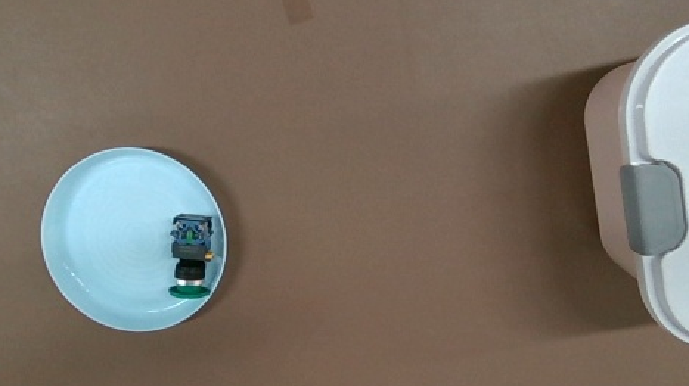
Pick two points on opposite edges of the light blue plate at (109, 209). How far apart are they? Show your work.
Real span ≈ 18.4 cm
Edges: (134, 148), (134, 330)
Span in pixels = 330 − 148 = 182 px
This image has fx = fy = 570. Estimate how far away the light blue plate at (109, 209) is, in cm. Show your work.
Distance = focal length × real span ÷ span in pixels = 570 × 18.4 ÷ 182 = 57.6 cm
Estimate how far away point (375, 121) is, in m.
0.544
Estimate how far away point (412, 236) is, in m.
0.559
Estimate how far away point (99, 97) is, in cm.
55.6
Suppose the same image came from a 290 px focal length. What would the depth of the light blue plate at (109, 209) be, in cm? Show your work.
Distance = focal length × real span ÷ span in pixels = 290 × 18.4 ÷ 182 = 29.3 cm
